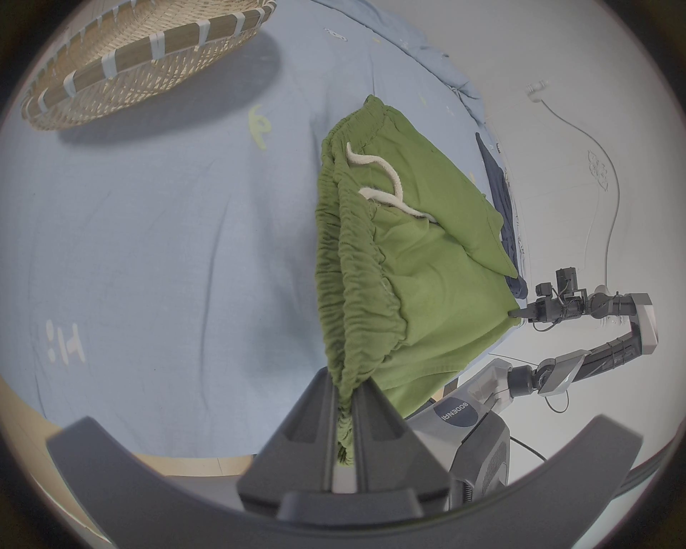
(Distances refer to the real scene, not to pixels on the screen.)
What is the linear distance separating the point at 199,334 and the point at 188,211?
0.274 feet

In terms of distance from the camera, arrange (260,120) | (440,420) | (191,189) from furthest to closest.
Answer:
(440,420)
(260,120)
(191,189)

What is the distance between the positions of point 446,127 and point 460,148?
0.214 ft

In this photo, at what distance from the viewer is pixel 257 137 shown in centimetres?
12.5

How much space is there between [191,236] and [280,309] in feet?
0.265

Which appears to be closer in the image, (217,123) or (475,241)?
(217,123)

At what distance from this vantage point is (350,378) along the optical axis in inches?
2.88

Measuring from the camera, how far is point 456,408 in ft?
0.765

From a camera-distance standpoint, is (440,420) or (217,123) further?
(440,420)

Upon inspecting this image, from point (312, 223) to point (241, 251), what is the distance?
0.060 metres

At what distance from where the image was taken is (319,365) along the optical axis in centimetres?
14.1

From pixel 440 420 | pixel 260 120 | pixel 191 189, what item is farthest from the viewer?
pixel 440 420

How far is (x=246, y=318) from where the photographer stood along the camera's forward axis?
11.6 cm

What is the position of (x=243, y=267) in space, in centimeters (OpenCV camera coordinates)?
(-7.1, -0.5, 11.8)

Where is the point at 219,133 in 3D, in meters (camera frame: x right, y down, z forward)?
(-0.102, -0.113, 0.108)

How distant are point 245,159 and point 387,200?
126mm

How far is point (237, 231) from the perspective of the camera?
11.7cm

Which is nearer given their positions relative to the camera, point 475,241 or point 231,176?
point 231,176

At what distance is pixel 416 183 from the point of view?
191mm

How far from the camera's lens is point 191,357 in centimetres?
9.3

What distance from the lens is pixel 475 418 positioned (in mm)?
205

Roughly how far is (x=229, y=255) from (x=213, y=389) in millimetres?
94

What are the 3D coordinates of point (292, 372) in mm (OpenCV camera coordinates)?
(-42, 75, 129)
